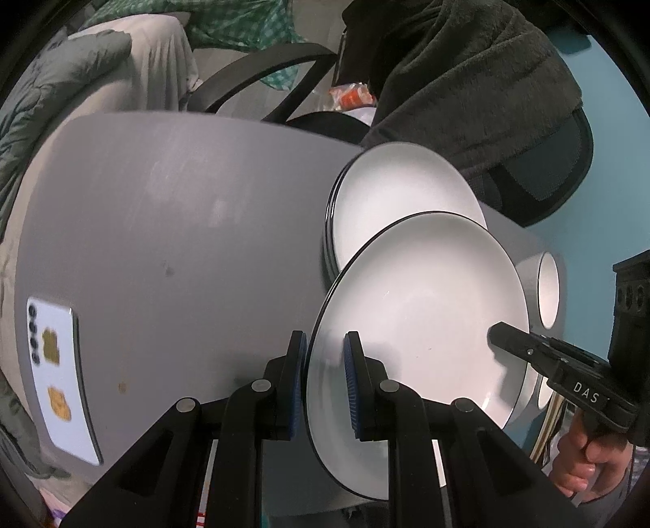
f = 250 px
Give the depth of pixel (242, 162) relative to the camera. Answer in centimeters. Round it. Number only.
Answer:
18
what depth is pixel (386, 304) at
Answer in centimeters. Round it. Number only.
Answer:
13
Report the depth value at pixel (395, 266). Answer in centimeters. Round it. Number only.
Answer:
13
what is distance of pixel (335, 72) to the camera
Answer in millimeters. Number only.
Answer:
927
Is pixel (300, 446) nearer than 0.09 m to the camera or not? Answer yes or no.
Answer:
no
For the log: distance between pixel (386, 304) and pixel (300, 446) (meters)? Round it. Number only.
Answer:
0.15
